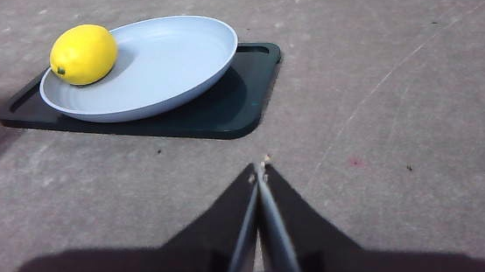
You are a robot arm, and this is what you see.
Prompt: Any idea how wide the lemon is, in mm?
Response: 69 millimetres

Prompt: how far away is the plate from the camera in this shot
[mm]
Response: 445 millimetres

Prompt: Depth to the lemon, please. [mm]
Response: 391 millimetres

